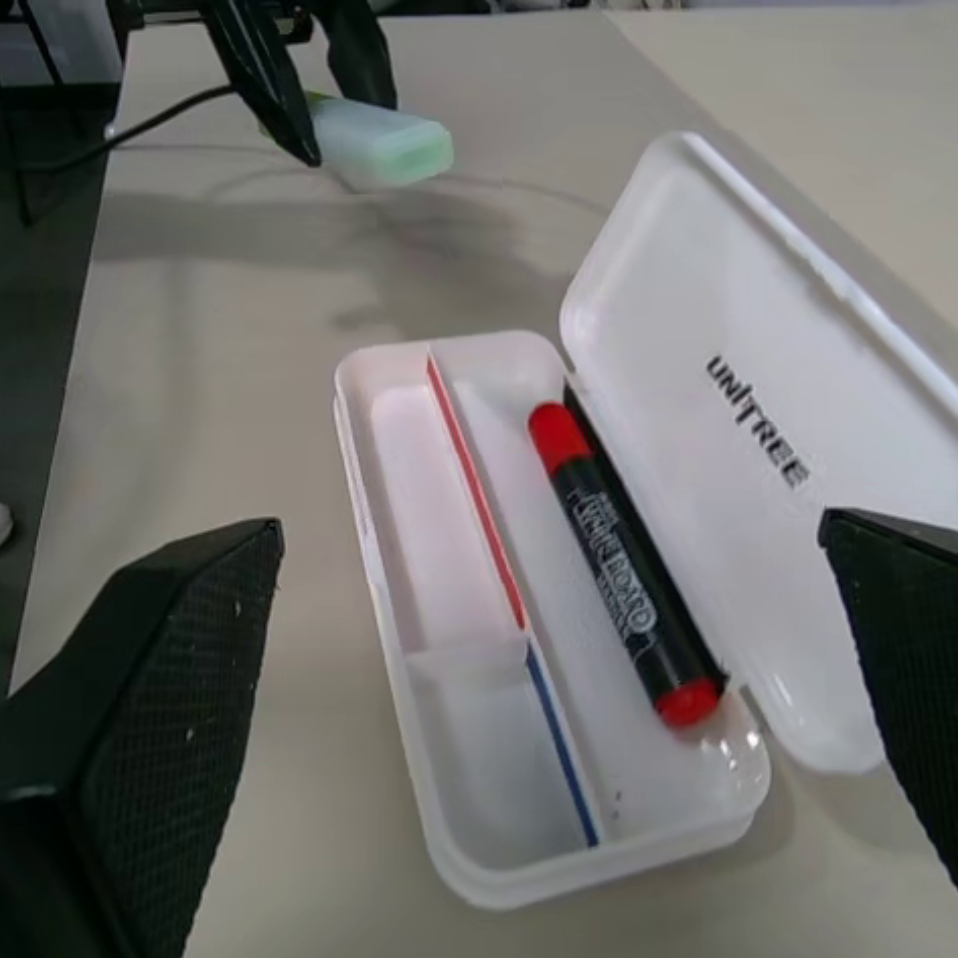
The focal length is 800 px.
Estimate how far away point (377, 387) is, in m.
0.31
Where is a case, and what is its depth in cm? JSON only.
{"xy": [752, 393], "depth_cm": 22.3}
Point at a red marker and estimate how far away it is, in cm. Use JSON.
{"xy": [685, 693], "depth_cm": 21.0}
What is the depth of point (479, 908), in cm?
18.3
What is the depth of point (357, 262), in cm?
37.6
